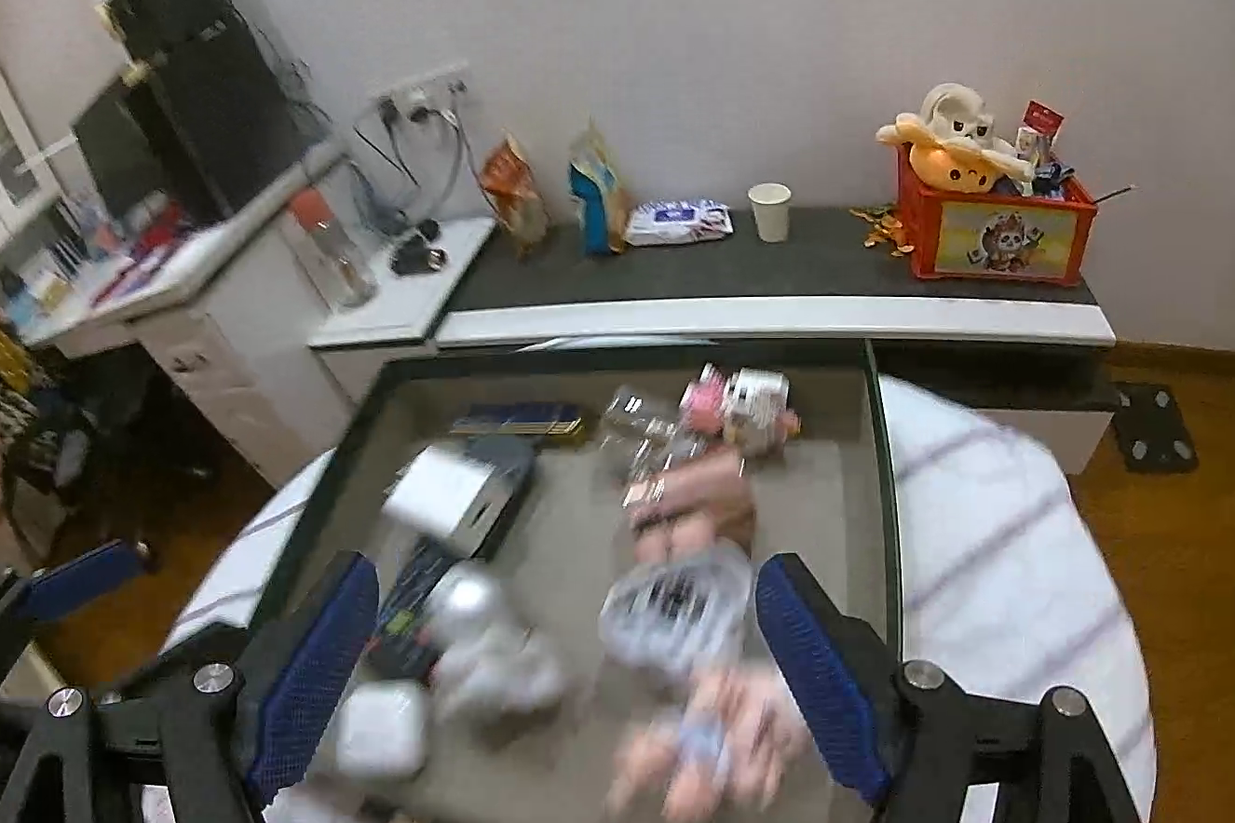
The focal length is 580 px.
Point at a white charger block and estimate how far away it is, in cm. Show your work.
Pixel: (453, 497)
Edge pixels: (426, 535), (471, 458)
Apparent span = √((471 − 426)² + (535 − 458)²) = 89 px
Real span ≈ 4.4 cm
Distance from the camera = focal length × real span / apparent span = 580 × 4.4 / 89 = 28.7 cm
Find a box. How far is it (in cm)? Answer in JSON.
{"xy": [991, 236], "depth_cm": 67.4}
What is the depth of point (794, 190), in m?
0.973
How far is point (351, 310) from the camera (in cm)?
111.1
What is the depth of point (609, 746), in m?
0.211
